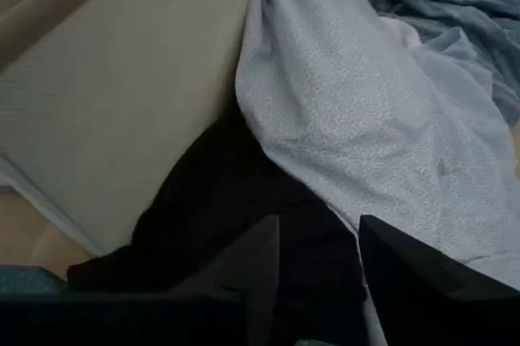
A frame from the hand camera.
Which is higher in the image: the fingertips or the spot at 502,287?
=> The fingertips
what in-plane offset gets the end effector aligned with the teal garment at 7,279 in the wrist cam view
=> Left: 204 millimetres, down: 82 millimetres
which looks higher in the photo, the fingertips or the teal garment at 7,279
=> The fingertips
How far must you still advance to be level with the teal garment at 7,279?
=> Approx. 76 millimetres
